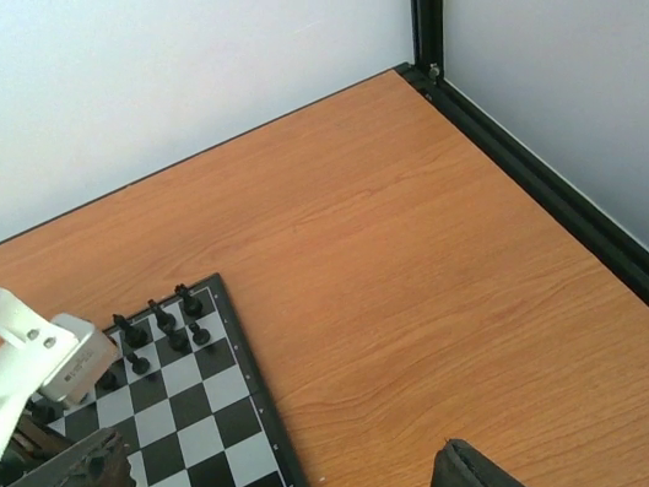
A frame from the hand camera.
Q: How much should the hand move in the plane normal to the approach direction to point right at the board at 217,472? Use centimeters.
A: Left: 4.8 cm and down: 20.3 cm.
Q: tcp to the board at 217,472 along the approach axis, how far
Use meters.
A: Around 0.176 m.
